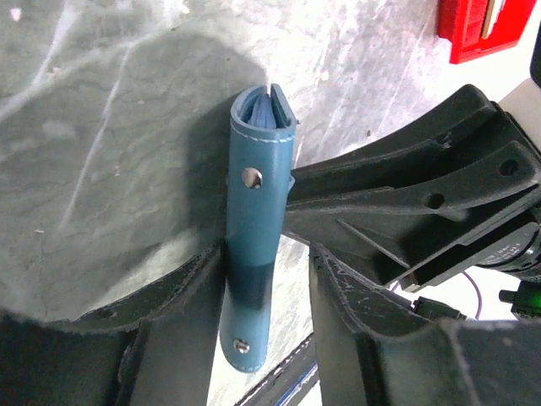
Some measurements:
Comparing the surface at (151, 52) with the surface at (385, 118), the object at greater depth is the surface at (385, 118).
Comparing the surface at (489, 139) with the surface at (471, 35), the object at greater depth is the surface at (471, 35).
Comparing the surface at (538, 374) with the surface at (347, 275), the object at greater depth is the surface at (347, 275).
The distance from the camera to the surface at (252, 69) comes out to 0.162m.
